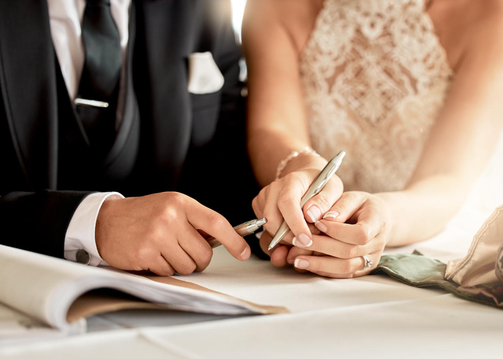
Q: how long is the silver pen at <311, 193> actually, not in the image
A: 11.9 centimeters
Q: Work out whether the pearl bracelet or the shirt cuff is the more distant one.
A: the pearl bracelet
